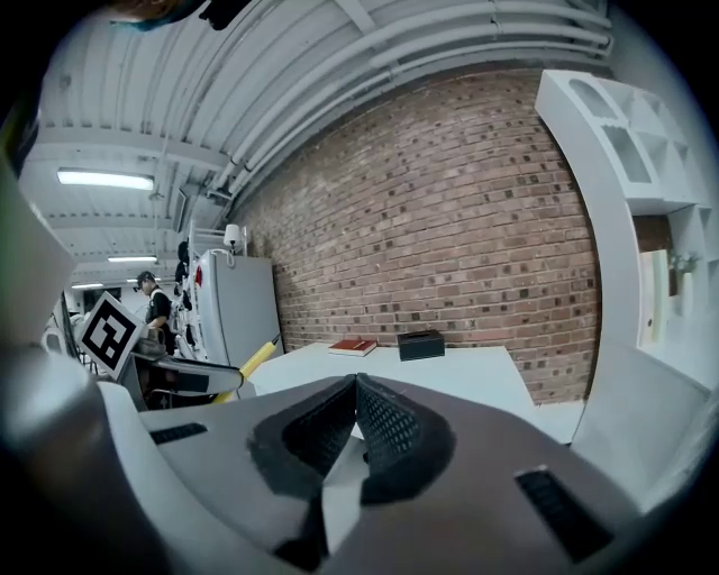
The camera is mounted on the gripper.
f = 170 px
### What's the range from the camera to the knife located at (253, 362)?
About 19.5 centimetres

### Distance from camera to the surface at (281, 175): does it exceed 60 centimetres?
Yep

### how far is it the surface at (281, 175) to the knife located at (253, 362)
About 180.4 centimetres

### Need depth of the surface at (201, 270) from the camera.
About 101.6 centimetres

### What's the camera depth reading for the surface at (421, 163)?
About 77.2 centimetres

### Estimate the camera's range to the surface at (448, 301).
About 76.4 centimetres

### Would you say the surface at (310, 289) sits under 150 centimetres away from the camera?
Yep

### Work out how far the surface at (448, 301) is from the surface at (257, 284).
About 132.7 centimetres

